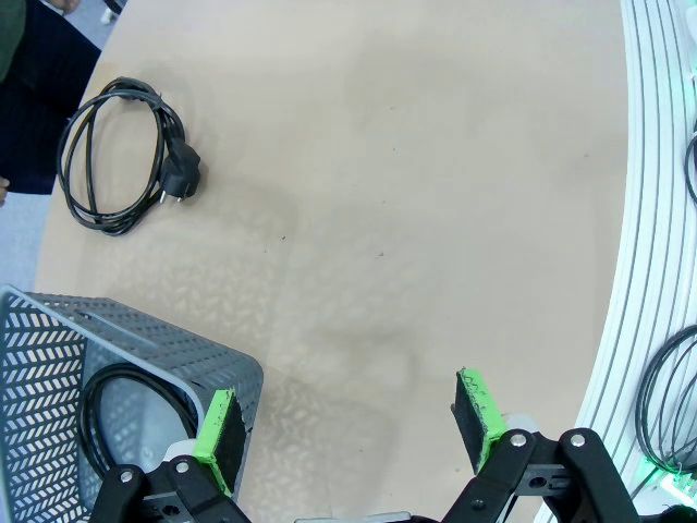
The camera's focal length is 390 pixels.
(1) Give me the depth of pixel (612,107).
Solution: 11.8 inches
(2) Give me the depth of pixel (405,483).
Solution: 12.5 inches
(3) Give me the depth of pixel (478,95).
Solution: 12.3 inches
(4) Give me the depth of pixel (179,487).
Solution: 3.3 inches
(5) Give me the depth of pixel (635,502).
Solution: 11.6 inches
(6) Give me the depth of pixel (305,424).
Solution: 12.8 inches
